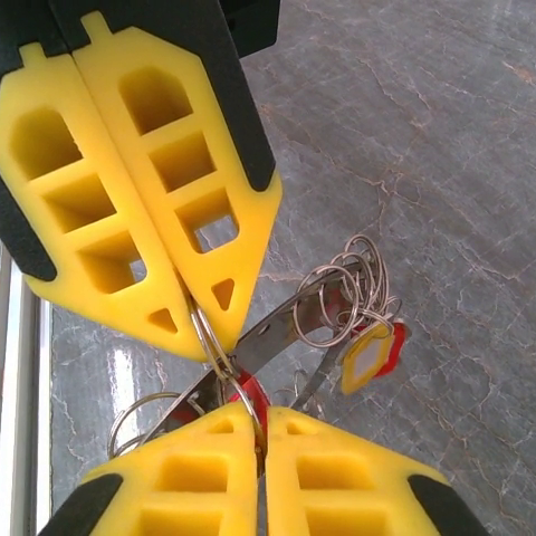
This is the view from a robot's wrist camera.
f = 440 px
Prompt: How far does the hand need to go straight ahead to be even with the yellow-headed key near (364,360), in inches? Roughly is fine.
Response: Around 2 inches.

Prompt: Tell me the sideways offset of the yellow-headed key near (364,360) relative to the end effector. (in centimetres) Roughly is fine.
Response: Right: 3 centimetres.

